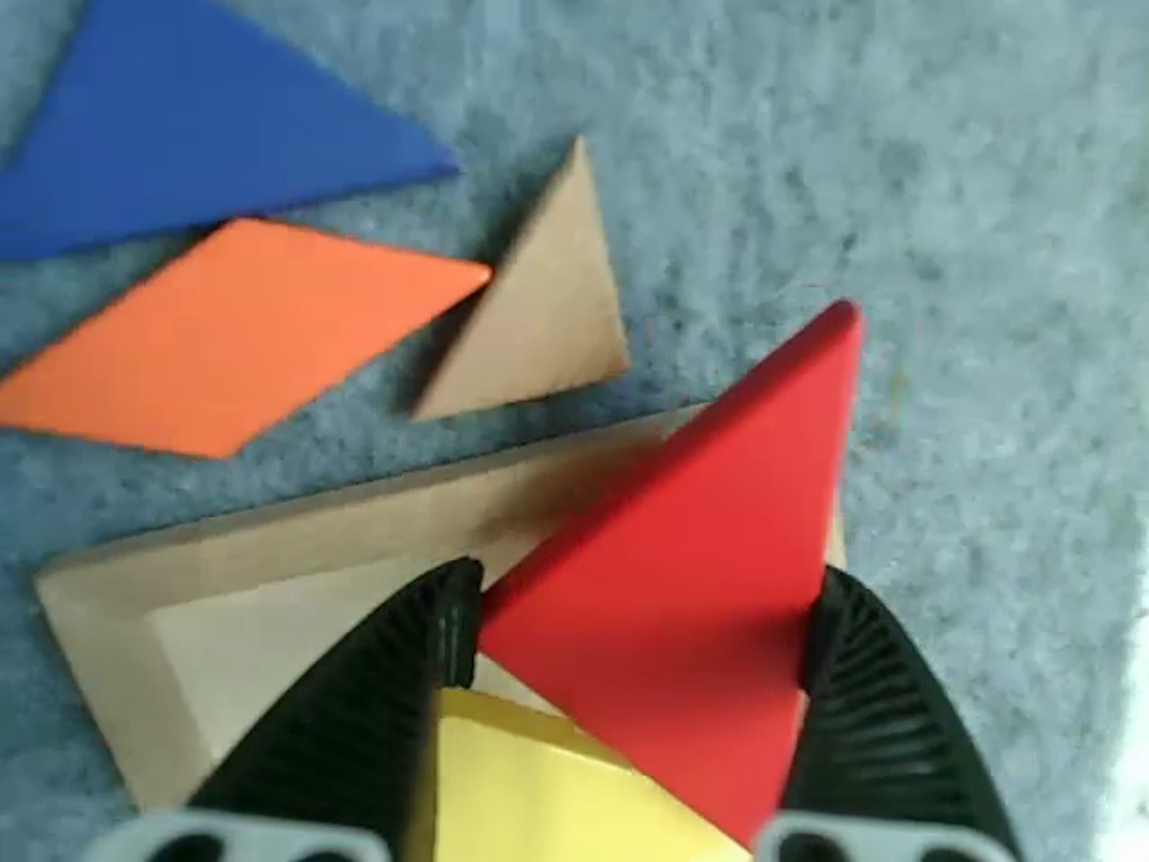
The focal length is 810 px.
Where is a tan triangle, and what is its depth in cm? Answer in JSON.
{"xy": [528, 306], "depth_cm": 11.4}
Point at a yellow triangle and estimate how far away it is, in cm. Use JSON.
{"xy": [541, 792], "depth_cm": 13.5}
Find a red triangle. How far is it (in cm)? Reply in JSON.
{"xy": [720, 503], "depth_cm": 10.3}
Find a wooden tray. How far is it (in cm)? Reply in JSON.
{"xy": [252, 537], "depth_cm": 11.8}
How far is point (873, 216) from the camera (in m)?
0.128
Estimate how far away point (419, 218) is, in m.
0.118
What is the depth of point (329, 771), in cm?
8.2
